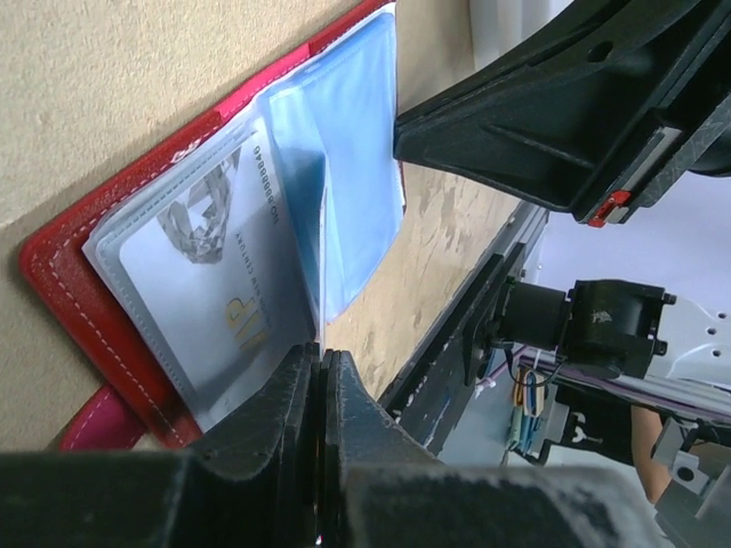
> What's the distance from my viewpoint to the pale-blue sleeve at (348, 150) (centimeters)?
approximately 17 centimeters
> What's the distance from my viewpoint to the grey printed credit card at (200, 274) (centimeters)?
approximately 12 centimeters
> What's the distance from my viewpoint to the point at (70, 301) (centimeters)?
approximately 10 centimeters
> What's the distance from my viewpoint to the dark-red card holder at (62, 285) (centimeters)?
approximately 9 centimeters
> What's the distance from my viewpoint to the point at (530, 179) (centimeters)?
approximately 22 centimeters
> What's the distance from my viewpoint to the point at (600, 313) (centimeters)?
approximately 45 centimeters
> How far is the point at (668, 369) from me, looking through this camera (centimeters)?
approximately 42 centimeters
